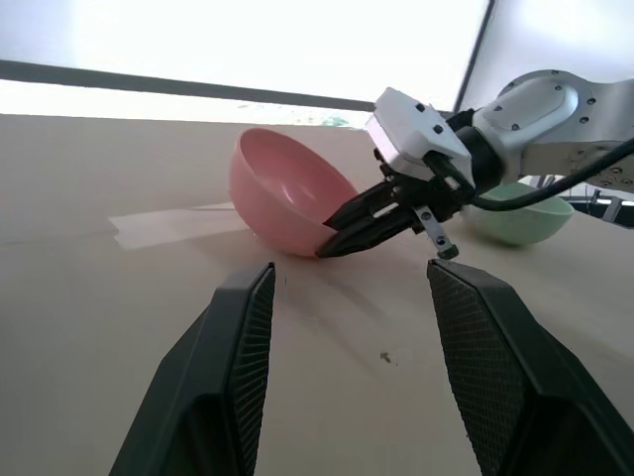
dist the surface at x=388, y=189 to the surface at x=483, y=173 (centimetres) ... 6.8
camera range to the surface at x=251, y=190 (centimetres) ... 31.0
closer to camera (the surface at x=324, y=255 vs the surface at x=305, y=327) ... surface at x=305, y=327
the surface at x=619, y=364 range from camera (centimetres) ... 30.2
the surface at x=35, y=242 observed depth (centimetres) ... 30.1
